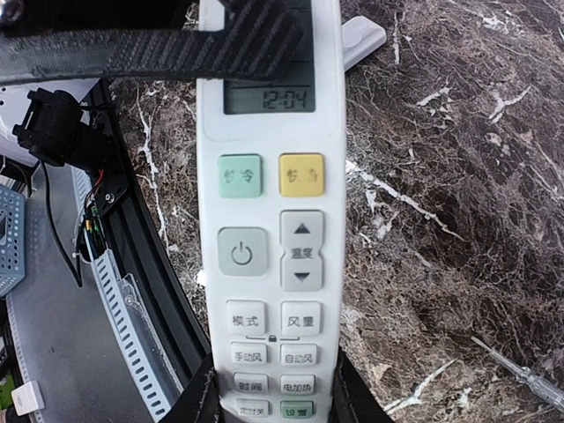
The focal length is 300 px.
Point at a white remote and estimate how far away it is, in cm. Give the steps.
Location: (273, 138)
Endpoints: (200, 211), (345, 211)
Size in pixels = 345 - 200 = 145 px
Actual size ≈ 3.3 cm
Depth = focal length · actual size / size in pixels = 300 · 3.3 / 145 = 6.8 cm
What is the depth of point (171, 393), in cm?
27.3
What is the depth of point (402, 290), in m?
0.221
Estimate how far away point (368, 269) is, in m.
0.236
